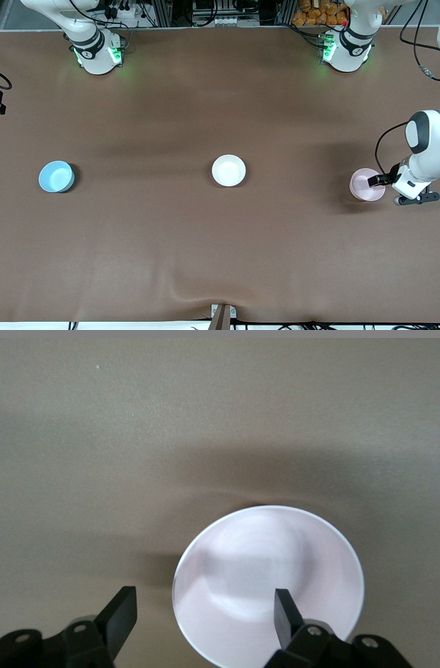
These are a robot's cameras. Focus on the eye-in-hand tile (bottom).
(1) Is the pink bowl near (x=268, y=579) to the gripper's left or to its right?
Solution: Right.
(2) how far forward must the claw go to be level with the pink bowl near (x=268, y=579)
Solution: 3.9 cm.
